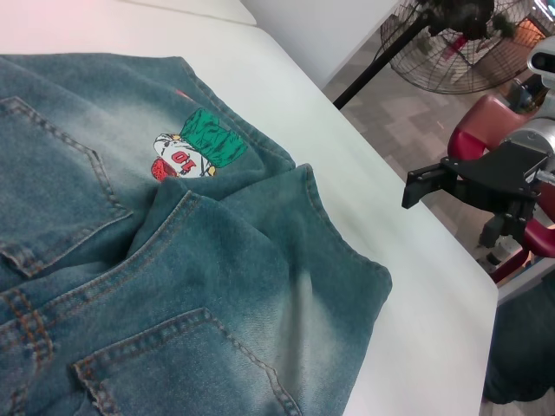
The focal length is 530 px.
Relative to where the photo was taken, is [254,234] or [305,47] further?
[305,47]

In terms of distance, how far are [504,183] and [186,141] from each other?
0.284 m

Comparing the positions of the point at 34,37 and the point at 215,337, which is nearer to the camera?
the point at 215,337

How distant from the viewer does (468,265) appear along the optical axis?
2.619 feet

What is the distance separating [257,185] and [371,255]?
19.7cm

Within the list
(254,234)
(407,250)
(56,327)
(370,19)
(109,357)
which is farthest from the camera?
(370,19)

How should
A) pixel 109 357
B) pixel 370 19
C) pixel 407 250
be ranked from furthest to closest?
pixel 370 19 > pixel 407 250 > pixel 109 357

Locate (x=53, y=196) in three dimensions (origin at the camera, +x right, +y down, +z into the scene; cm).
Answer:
(-13.8, -0.9, 33.8)

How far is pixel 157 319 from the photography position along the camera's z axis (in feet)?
1.064

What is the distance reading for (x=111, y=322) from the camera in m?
0.283

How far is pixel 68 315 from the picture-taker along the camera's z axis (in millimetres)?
249

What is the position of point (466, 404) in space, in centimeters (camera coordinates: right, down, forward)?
(19.0, 18.9, 51.9)

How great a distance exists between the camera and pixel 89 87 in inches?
17.13

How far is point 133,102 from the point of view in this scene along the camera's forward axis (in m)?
0.463

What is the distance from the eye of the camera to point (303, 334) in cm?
40.1

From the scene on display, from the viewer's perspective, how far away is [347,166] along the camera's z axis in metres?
0.732

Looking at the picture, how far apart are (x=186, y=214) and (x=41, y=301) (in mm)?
132

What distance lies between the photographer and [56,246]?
0.979ft

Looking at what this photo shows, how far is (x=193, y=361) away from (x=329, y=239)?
0.221 metres

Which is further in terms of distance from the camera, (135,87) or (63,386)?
(135,87)

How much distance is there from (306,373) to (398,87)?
4.155 meters

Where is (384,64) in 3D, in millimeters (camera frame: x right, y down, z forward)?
(367, -475, 1725)

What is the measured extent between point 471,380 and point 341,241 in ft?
0.681
